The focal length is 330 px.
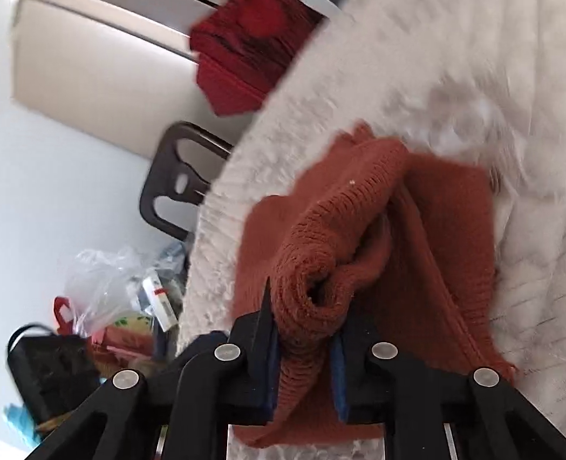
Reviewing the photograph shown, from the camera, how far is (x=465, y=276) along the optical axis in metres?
0.126

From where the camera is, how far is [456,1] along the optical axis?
19.0 cm

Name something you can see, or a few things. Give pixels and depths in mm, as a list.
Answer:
- garment (443, 231): 135 mm

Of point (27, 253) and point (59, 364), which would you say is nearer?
point (59, 364)

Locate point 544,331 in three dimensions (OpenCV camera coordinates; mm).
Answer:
(99, 42, 94)

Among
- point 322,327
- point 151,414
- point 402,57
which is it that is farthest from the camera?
point 402,57

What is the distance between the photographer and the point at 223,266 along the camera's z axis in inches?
19.45

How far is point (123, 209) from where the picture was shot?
47.66 inches

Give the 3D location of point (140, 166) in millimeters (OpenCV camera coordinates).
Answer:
(-624, -268, 1337)

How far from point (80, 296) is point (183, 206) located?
500 millimetres

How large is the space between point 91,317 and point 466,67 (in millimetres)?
738

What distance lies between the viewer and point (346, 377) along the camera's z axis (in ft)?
0.245

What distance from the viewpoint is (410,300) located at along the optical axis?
128 mm

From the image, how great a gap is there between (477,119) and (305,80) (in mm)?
337

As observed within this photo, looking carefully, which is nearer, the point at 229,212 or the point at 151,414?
the point at 151,414

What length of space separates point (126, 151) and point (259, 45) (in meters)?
0.891

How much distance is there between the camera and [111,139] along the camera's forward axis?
4.170 ft

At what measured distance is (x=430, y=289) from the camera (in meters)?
0.123
